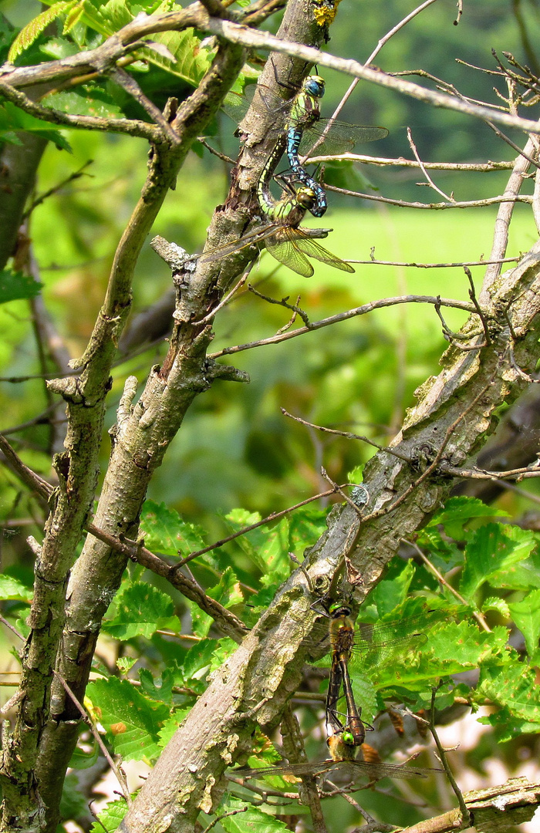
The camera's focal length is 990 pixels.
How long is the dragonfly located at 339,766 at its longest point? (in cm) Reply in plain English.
The span of the dragonfly located at 339,766 along its longest direction is 8.5 cm.
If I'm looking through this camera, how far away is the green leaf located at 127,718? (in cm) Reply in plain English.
From where the picture was taken, the green leaf located at 127,718 is about 41.7 cm away.
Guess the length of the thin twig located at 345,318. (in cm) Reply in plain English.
A ruler laid along the thin twig located at 345,318 would read about 10.3 cm.
